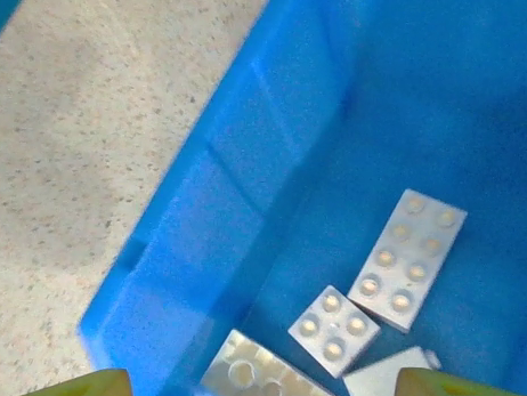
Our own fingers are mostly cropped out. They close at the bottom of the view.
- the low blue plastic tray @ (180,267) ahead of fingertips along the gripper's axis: 8 centimetres
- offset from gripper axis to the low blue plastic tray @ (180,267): Left: 3 centimetres, down: 2 centimetres
